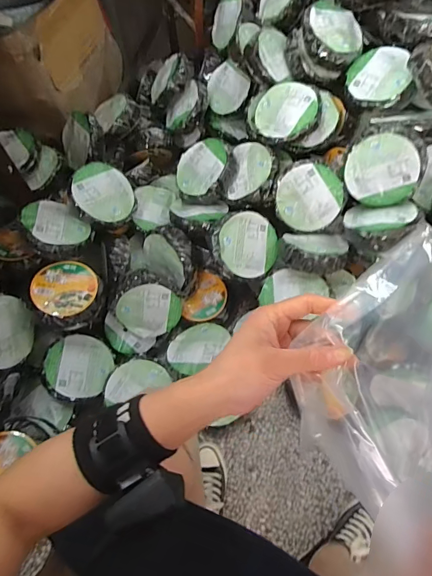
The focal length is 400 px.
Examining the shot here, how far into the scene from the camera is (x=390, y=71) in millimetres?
937

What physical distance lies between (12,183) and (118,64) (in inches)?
23.44

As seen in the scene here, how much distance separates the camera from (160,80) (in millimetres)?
1208

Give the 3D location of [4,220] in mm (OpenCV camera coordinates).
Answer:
(-526, -167, 985)

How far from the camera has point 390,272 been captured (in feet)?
2.88

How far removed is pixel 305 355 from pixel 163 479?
0.16m

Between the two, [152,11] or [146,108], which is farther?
[152,11]

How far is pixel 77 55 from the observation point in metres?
1.07

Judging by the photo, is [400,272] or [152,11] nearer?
[400,272]

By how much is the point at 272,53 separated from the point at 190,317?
70.0cm

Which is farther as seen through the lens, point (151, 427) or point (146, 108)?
point (146, 108)

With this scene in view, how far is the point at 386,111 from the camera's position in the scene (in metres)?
0.96

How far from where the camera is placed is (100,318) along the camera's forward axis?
99.9cm

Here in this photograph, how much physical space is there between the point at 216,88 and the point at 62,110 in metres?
0.45

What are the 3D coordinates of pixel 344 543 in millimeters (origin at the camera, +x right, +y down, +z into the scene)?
(238, 473, 734)

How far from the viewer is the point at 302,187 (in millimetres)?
912

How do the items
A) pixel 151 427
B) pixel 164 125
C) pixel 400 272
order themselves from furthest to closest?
1. pixel 164 125
2. pixel 400 272
3. pixel 151 427

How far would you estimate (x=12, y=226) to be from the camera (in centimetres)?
99.6

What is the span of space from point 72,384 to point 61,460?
569 mm

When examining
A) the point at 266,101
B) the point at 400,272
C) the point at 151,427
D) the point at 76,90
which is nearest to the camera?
the point at 151,427

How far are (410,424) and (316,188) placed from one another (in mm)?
564

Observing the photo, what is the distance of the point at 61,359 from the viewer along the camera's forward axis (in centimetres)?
90.6

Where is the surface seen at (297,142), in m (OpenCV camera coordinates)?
(0.199, -0.353, 0.961)
